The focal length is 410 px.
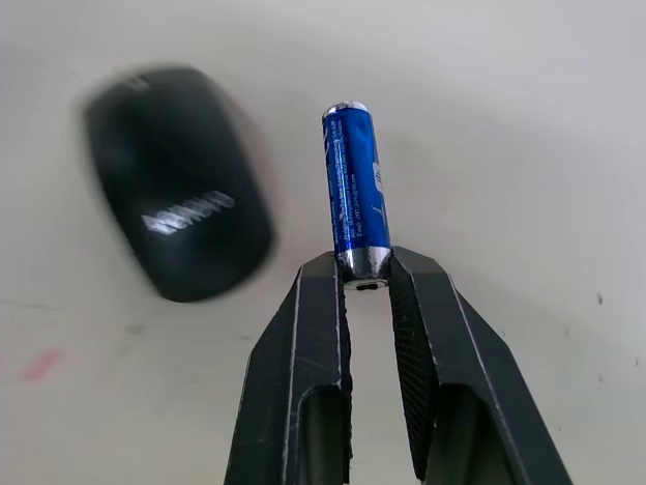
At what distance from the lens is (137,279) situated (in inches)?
6.08

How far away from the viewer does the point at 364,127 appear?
0.344 ft

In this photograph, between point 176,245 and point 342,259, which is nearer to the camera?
point 342,259

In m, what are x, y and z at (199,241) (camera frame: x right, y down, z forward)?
(-0.043, 0.000, 0.142)

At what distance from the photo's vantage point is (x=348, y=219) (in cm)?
9.8

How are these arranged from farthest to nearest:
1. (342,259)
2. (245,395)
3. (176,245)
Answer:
(176,245)
(342,259)
(245,395)

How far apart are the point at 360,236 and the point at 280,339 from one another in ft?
0.12

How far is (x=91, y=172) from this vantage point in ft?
0.56

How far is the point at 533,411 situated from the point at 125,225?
0.14 m

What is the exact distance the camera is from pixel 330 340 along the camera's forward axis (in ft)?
0.21

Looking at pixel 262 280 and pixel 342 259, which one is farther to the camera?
pixel 262 280

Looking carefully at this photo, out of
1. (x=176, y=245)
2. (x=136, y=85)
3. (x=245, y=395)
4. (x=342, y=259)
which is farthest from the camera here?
(x=136, y=85)

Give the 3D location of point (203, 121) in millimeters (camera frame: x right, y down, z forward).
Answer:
(-46, -47, 158)

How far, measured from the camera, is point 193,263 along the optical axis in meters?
0.14

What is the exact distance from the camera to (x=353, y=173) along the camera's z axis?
3.96 inches

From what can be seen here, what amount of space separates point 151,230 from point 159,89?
0.07 metres

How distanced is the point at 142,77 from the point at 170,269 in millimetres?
90

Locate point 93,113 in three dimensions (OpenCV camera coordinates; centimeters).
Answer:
(-9.5, -5.4, 16.8)

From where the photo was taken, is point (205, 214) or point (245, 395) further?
point (205, 214)

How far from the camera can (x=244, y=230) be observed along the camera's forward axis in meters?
0.15

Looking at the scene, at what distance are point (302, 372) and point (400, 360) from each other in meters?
0.03

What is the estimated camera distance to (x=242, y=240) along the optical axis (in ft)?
0.48
